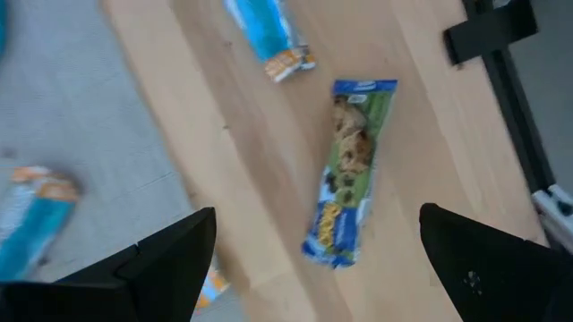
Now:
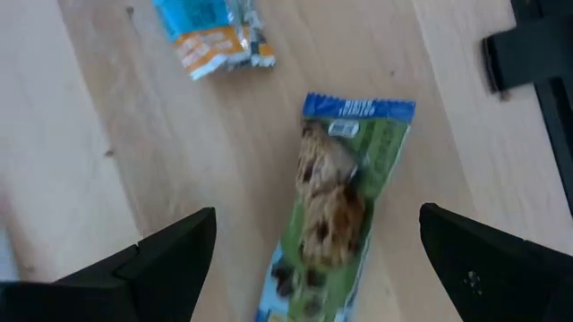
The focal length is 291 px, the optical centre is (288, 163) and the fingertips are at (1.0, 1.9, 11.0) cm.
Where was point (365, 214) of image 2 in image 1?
[372, 144]
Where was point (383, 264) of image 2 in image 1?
[388, 176]
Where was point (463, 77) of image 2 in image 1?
[432, 57]
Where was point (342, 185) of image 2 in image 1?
[358, 130]
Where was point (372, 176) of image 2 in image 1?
[375, 123]
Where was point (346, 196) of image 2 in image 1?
[361, 135]
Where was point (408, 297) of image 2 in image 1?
[406, 196]
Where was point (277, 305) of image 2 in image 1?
[328, 198]
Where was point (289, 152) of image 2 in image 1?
[327, 115]
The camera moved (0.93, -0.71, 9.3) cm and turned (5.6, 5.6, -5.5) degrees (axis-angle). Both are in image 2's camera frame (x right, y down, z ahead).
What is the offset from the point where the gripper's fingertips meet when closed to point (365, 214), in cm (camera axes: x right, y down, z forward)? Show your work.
Same point in image 1: (372, 144)
Lens distortion: small
Without the rotation = (372, 144) rotated by (-5.6, -5.6, 5.5) degrees = (342, 179)
Disparity in y = 179 − 214 = -35 px
Pixels from centre = 179 − 163 = 16 px
Depth = (focal length × move down − pixels from centre × move ahead) / disparity = (291 × (-0.71) − 16 × 9.3) / (-35) = (-206.61 − 148.8) / (-35) = -355.41 / (-35) = 10.2 cm
Right of the camera = (x − centre x) × depth / focal length = (365 − 288) × 10.2 / 291 = 2.7 cm
Down from the camera = (y − centre y) × depth / focal length = (214 − 163) × 10.2 / 291 = 1.8 cm
From the fingertips = (right, down, depth) − fingertips = (2.7, 1.8, 10.2) − (1.0, 1.9, 11.0) = (1.7, -0.1, -0.8) cm
Would the fingertips close on that exact spot? yes
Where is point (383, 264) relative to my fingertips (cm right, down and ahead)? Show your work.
Same point in image 1: (388, 176)
Lens distortion: small
Without the rotation = (388, 176) rotated by (-5.6, -5.6, 5.5) degrees = (355, 212)
Disparity in y = 212 − 264 = -52 px
Pixels from centre = 212 − 163 = 49 px
Depth = (focal length × move down − pixels from centre × move ahead) / disparity = (291 × (-0.71) − 49 × 9.3) / (-52) = (-206.61 − 455.7) / (-52) = -662.31 / (-52) = 12.7 cm
Right of the camera = (x − centre x) × depth / focal length = (383 − 288) × 12.7 / 291 = 4.1 cm
Down from the camera = (y − centre y) × depth / focal length = (264 − 163) × 12.7 / 291 = 4.4 cm
From the fingertips = (right, down, depth) − fingertips = (4.1, 4.4, 12.7) − (1.0, 1.9, 11.0) = (3.1, 2.5, 1.7) cm
Would the fingertips close on that exact spot? no
